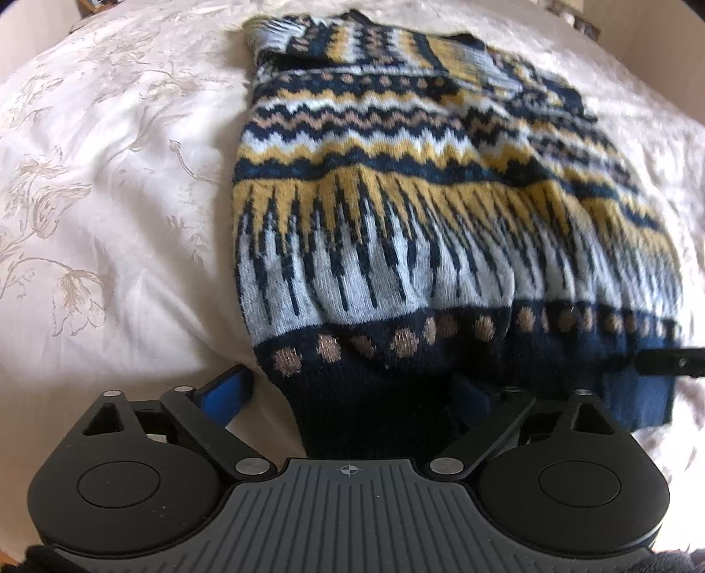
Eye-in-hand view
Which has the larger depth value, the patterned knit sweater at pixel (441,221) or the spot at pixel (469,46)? the spot at pixel (469,46)
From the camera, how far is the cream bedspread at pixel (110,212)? 149 mm
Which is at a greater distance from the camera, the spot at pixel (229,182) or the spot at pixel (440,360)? the spot at pixel (229,182)
